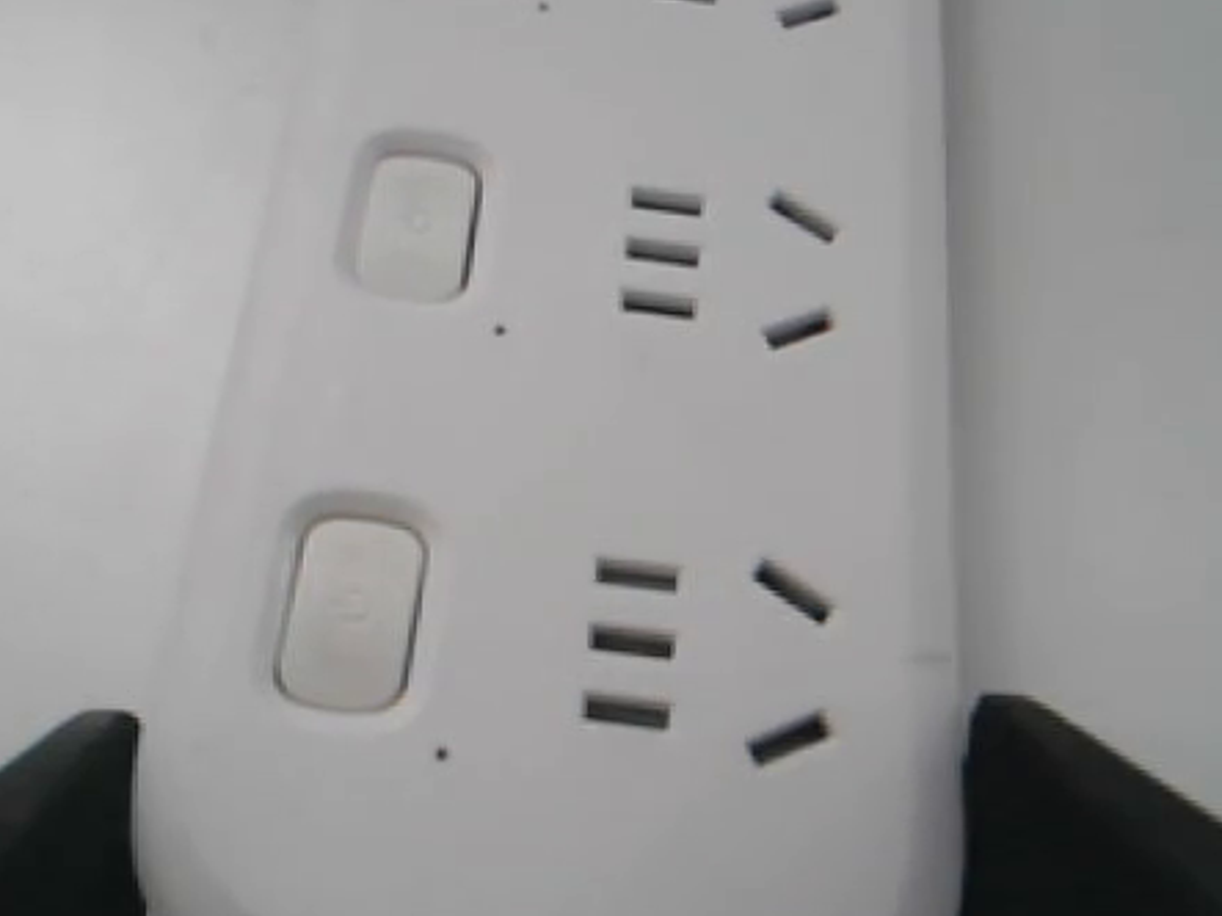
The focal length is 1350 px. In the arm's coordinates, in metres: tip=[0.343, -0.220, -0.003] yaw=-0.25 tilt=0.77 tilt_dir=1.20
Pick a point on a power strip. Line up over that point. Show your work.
Power strip: at (572, 445)
Going straight down, the gripper lands at: (557, 857)
Error right in the picture: about 0.000 m
Error up in the picture: about 0.036 m
Picture right, in the arm's axes = (cos(yaw), sin(yaw)) = (cos(-0.25), sin(-0.25)) = (0.969, -0.247)
Picture up, in the arm's axes = (-sin(yaw), cos(yaw)) = (0.247, 0.969)
Move = error right * picture right + error up * picture up = 0.000 * (0.969, -0.247) + 0.036 * (0.247, 0.969) = (0.009, 0.035) m
Target = tip + move = (0.343, -0.220) + (0.009, 0.035) = (0.352, -0.185) m
Distance to move = sqrt(0.009^2 + 0.035^2) = 0.036 m
Already lined up (within 0.02 m)? 0.036 >= 0.02, so no
